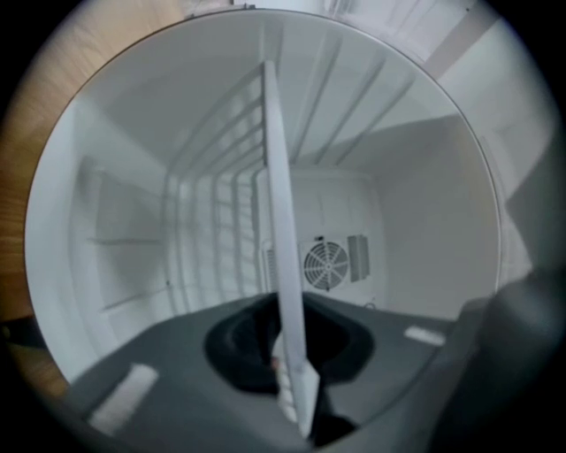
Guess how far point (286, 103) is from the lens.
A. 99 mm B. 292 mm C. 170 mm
A.
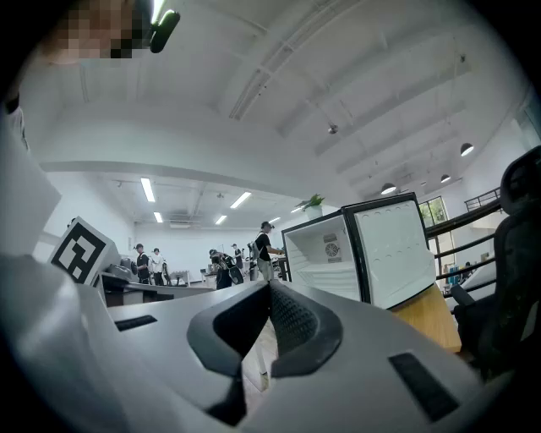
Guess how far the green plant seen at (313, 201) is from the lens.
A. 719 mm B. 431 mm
A.
